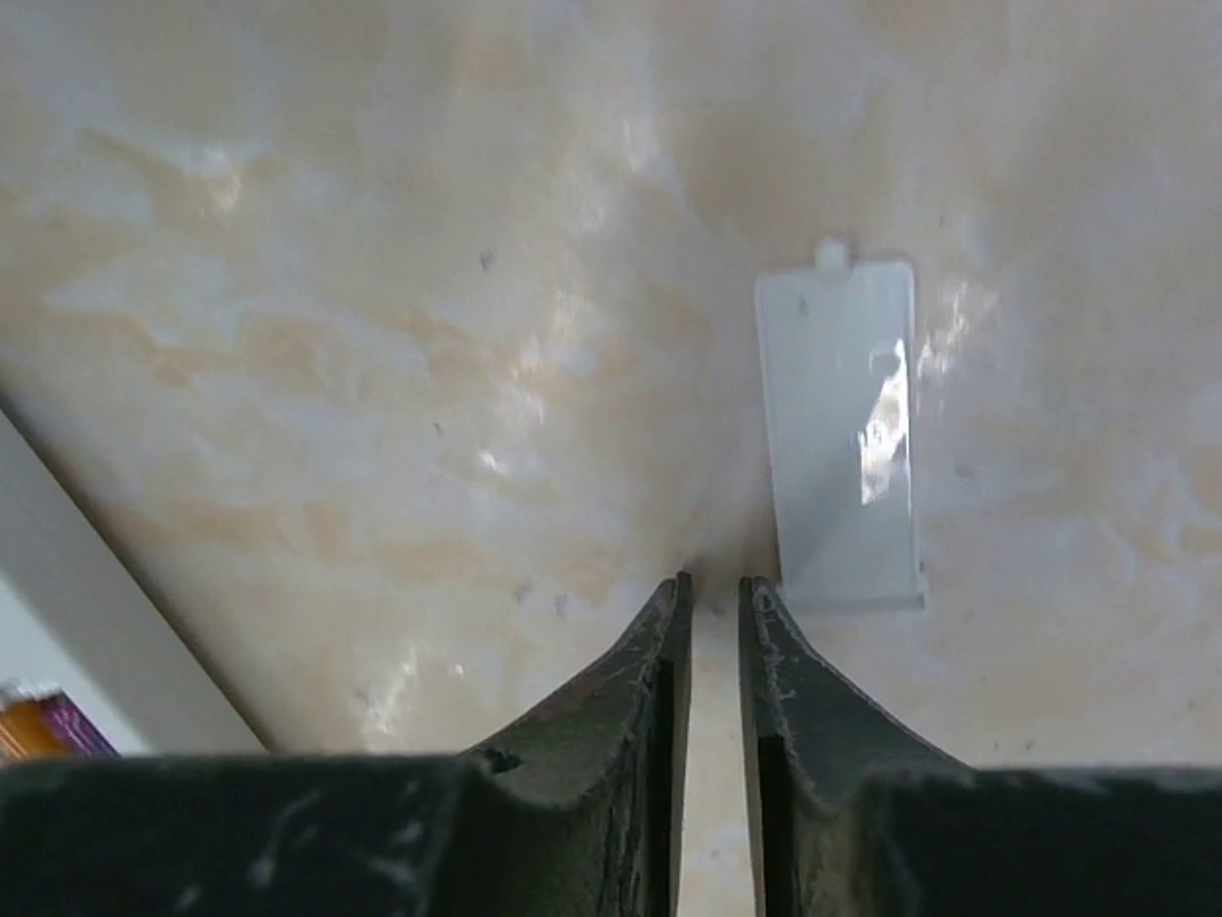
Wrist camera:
Prompt: I'd like to know the width of the white plate at column 841, row 441. (in millimetres)
Response: Around 23 millimeters, I'd say.

Prompt: what is distance of the white plate at column 841, row 441 to the camera
(in millimetres)
Response: Around 139 millimeters.

